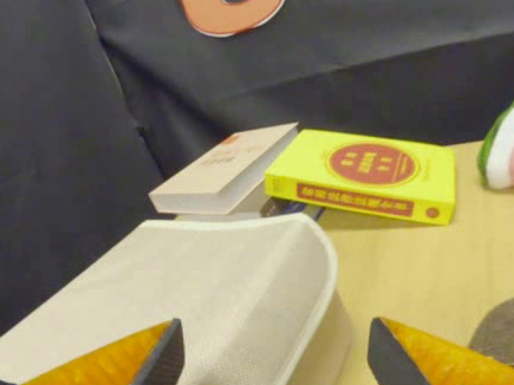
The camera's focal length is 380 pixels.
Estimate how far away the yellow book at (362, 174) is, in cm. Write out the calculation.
Physical size: about 25.6 cm
Endpoints: (273, 162), (454, 187)
Apparent size = sqrt((454 - 273)^2 + (187 - 162)^2) = 183 px
Depth = focal length * physical size / apparent size = 380 * 25.6 / 183 = 53.2 cm
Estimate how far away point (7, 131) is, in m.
0.794
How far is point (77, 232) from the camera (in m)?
0.907
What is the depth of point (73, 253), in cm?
88.8
